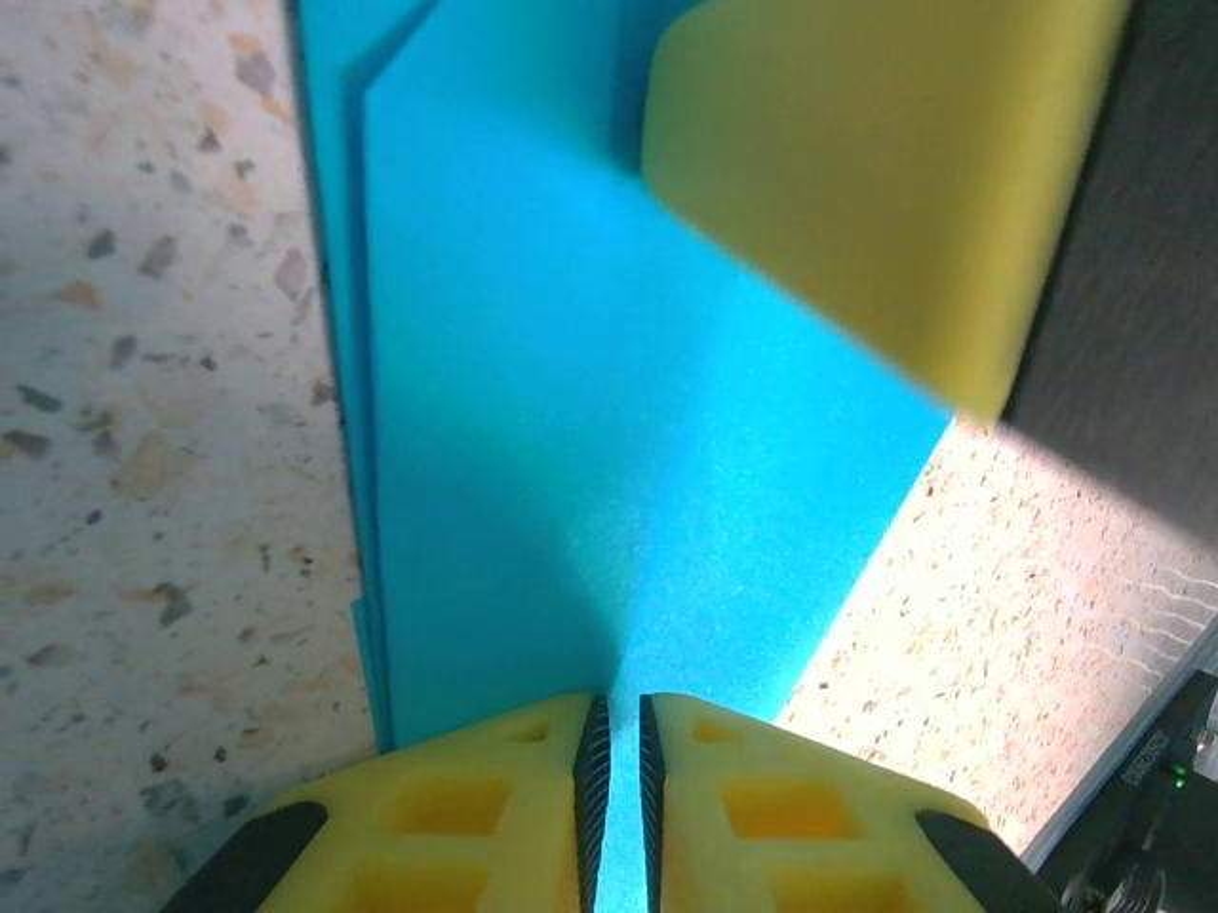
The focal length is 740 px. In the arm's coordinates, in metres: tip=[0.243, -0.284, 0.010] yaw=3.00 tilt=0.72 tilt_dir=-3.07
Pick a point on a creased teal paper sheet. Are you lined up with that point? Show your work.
Creased teal paper sheet: at (632, 470)
Going straight down, the gripper lands at: (603, 715)
Offset right in the image ≈ 0.003 m
Offset up in the image ≈ 0.033 m
Image right, in the arm's axes = (cos(yaw), sin(yaw)) = (cos(3.00), sin(3.00)) = (-0.990, 0.141)
Image up, in the arm's axes = (-sin(yaw), cos(yaw)) = (-0.141, -0.990)
Move = offset right × image right + offset up × image up = 0.003 × (-0.990, 0.141) + 0.033 × (-0.141, -0.990) = (-0.008, -0.032) m
New position = tip + move = (0.243, -0.284) + (-0.008, -0.032) = (0.235, -0.316) m
Length of the move = √((-0.008)² + (-0.032)²) = 0.033 m
Lined up (within 0.02 m)? 0.033 ≥ 0.02, so no
